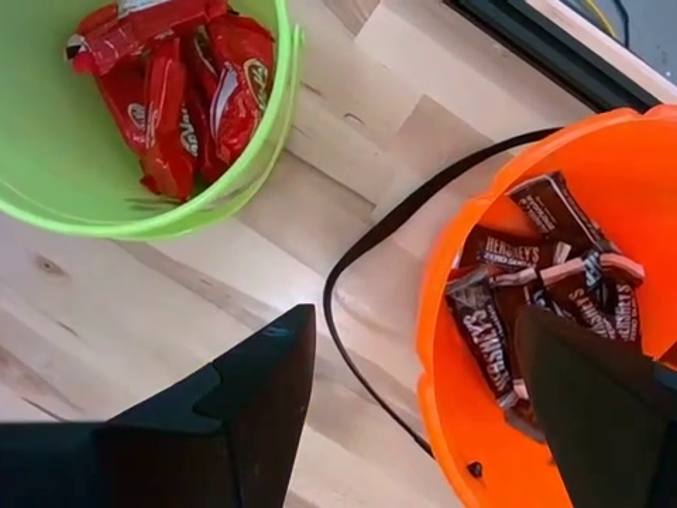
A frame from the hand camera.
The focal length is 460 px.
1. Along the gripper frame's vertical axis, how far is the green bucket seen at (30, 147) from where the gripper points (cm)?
2.7 centimetres up
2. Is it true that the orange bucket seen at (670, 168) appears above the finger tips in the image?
yes
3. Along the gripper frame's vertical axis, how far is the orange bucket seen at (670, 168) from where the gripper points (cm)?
2.0 centimetres up
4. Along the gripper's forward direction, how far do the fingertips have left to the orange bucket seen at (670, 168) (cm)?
approximately 10.4 centimetres
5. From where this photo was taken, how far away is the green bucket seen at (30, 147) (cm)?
approximately 21.0 centimetres
